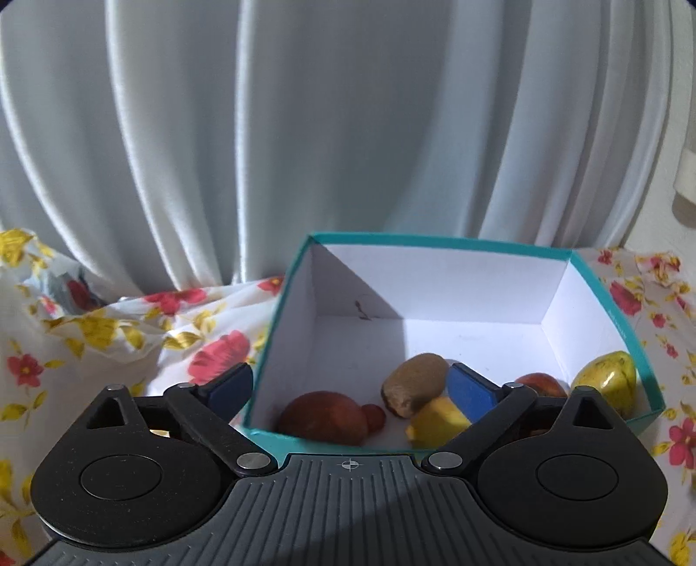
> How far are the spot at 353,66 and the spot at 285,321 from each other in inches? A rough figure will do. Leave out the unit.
10
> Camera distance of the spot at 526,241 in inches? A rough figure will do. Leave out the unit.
19
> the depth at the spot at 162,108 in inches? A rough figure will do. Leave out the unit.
9
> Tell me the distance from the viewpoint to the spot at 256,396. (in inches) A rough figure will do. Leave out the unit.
7
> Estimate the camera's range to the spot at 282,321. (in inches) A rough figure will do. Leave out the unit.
9
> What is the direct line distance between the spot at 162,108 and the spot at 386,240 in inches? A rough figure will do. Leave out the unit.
10
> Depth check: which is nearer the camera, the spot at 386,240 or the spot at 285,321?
spot at 285,321
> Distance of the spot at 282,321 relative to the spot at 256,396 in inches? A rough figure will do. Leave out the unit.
3
